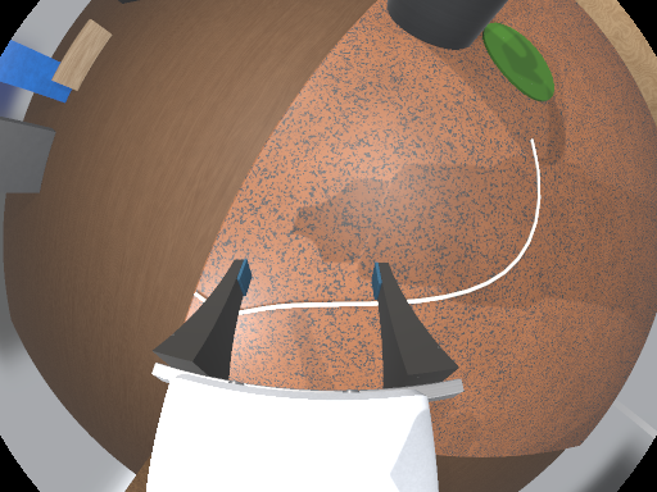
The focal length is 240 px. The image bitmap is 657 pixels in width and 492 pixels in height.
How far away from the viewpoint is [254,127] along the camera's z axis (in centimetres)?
83.9

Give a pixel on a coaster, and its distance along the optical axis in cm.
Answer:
[515,64], 13.2 cm

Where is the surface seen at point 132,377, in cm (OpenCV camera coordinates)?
(-131.2, 88.2, 101.7)

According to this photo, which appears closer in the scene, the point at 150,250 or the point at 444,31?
the point at 444,31

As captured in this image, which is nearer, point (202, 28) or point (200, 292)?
point (200, 292)

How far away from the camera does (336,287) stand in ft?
0.54

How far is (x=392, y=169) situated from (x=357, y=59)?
9.6cm

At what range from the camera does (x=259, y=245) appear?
0.16 m

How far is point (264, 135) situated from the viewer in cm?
84.3

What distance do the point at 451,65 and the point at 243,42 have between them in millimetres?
1166

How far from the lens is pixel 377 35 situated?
13.9 cm

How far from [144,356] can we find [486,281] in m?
1.60

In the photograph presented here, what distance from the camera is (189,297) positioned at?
92.9cm

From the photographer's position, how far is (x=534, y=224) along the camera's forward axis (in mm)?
152

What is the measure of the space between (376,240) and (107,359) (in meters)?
2.01

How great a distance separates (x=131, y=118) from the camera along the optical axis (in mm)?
830

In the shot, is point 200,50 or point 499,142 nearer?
point 499,142

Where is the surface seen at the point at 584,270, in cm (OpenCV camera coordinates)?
(30.1, 2.9, 15.8)
